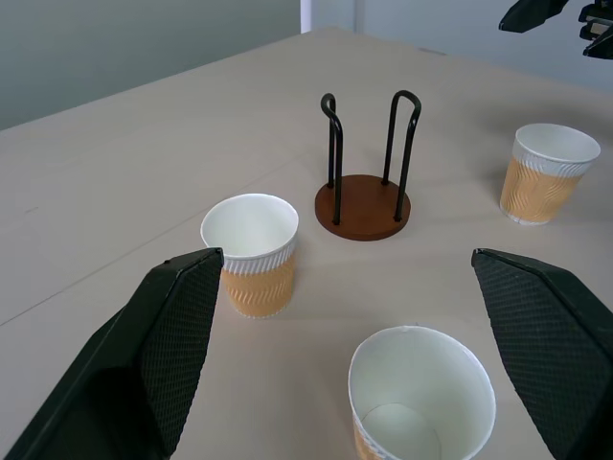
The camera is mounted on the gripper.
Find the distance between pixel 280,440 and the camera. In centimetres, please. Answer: 25.3 centimetres
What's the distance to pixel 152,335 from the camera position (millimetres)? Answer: 62 millimetres
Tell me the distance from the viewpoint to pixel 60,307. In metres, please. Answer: 0.344 metres
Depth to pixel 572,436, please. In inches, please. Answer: 2.6 inches
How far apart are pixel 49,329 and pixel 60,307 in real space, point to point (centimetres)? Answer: 2.3 centimetres
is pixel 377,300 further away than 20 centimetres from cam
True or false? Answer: True
